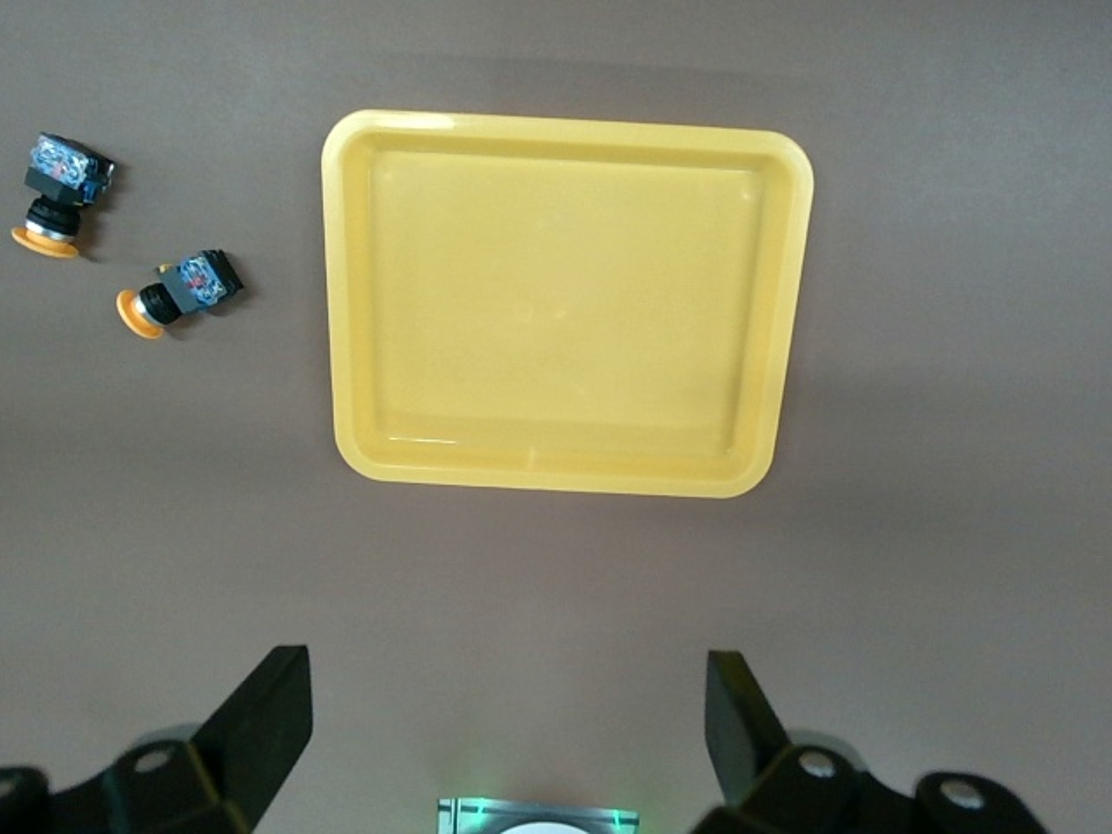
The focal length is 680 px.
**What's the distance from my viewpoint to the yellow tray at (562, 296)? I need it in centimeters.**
50.3 cm

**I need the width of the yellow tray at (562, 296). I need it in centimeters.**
33.1 cm

